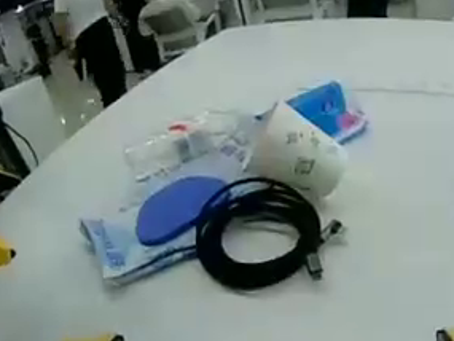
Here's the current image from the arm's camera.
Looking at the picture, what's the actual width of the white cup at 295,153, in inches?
2.2 in.
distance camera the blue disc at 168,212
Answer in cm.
33.5 cm.
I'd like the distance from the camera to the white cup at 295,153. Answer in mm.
288 mm.
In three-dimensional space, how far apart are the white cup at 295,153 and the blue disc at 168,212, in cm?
14.6 cm.
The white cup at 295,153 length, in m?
0.083 m.
